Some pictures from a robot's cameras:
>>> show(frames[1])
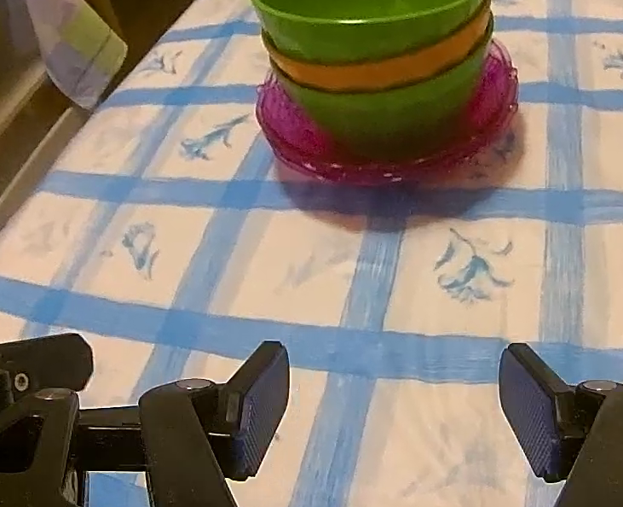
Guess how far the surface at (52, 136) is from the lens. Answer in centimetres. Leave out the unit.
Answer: 100.9
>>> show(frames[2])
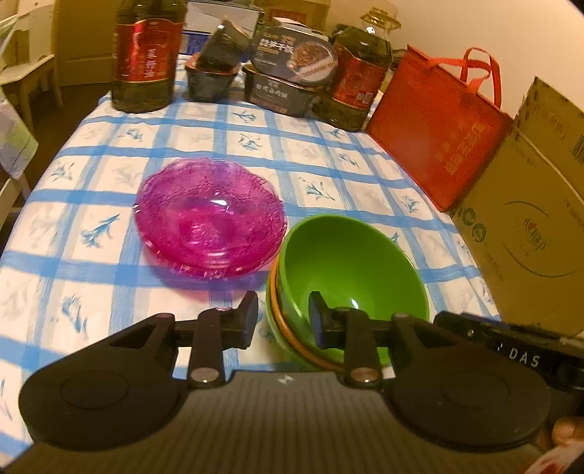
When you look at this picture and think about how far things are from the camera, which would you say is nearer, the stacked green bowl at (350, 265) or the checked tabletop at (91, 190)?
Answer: stacked green bowl
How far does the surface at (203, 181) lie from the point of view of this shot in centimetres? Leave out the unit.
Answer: 36.4
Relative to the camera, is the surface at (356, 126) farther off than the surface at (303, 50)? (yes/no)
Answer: Yes
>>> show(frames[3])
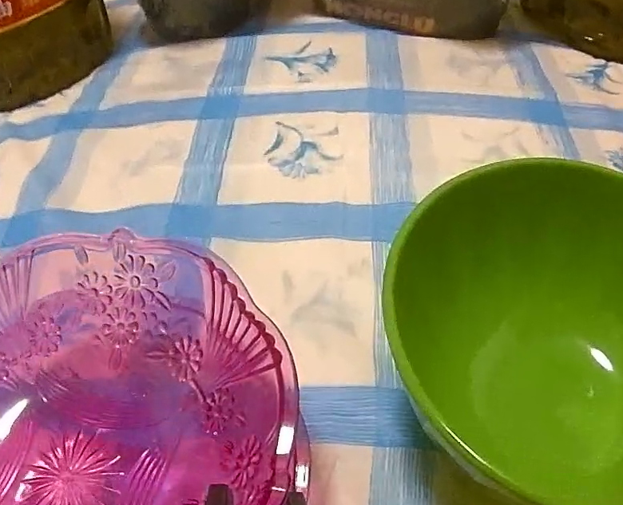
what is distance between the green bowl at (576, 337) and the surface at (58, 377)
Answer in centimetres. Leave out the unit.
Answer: 21.9
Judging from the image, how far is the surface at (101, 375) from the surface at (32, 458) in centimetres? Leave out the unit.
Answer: 4.3
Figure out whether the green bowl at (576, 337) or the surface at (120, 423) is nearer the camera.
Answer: surface at (120, 423)
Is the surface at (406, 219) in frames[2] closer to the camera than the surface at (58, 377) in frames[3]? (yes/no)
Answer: No
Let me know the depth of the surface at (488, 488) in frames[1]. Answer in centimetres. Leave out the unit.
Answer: 27.9
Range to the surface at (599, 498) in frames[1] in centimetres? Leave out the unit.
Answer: 6.4
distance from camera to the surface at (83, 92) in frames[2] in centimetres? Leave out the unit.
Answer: 131.5
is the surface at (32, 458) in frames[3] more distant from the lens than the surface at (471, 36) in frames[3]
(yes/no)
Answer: No
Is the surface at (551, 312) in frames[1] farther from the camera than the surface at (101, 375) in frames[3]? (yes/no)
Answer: Yes
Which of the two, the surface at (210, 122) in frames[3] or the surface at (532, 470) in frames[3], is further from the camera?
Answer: surface at (210, 122) in frames[3]
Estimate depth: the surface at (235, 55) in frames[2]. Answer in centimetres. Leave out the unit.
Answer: 50.4
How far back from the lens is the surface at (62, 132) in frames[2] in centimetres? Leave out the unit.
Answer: 103.5
